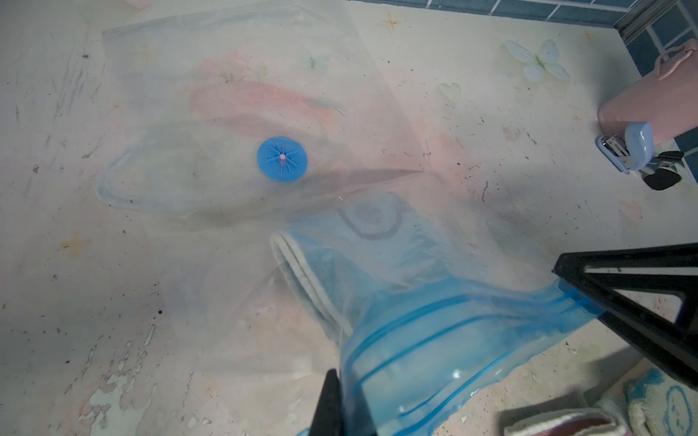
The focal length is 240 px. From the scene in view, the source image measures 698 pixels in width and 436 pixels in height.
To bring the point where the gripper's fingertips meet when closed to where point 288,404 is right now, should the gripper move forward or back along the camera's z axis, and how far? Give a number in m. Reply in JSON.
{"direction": "forward", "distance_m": 0.117}

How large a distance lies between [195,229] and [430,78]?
13.85 inches

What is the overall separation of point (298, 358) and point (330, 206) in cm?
14.3

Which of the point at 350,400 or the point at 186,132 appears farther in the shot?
the point at 186,132

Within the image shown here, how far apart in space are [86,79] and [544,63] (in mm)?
627

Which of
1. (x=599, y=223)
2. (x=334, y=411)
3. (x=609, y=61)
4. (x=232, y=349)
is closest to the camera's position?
(x=334, y=411)

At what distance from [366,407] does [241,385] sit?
0.596ft

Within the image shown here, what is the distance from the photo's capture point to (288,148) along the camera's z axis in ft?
0.91

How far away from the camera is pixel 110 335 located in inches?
8.04

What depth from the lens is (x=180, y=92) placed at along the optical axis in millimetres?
273

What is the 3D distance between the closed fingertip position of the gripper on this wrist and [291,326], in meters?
0.14

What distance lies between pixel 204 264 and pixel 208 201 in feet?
0.20

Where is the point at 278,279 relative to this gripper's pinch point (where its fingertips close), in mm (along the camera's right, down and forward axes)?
(-61, -8, 143)

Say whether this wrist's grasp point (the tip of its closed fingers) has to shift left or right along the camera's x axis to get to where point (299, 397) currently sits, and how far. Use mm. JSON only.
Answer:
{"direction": "left", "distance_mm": 37}

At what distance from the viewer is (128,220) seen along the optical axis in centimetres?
22.9

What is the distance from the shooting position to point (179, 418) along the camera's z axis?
19.8cm

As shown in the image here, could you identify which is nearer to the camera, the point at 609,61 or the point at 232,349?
the point at 232,349

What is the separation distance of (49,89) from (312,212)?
0.955 ft

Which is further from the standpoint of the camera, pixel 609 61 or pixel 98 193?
pixel 609 61

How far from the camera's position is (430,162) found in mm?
306

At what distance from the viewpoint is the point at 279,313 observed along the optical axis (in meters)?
0.23

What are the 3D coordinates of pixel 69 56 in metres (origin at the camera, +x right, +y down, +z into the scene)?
(-0.290, -0.179, 0.262)

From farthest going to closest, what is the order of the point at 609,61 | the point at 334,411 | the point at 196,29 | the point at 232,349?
the point at 609,61 → the point at 196,29 → the point at 232,349 → the point at 334,411

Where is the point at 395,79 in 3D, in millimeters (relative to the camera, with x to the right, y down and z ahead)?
(74, -196, 333)

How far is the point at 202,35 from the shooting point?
0.30 meters

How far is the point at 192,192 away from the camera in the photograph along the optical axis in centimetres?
24.6

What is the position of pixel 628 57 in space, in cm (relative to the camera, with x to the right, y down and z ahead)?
(52.1, -30.1, 44.7)
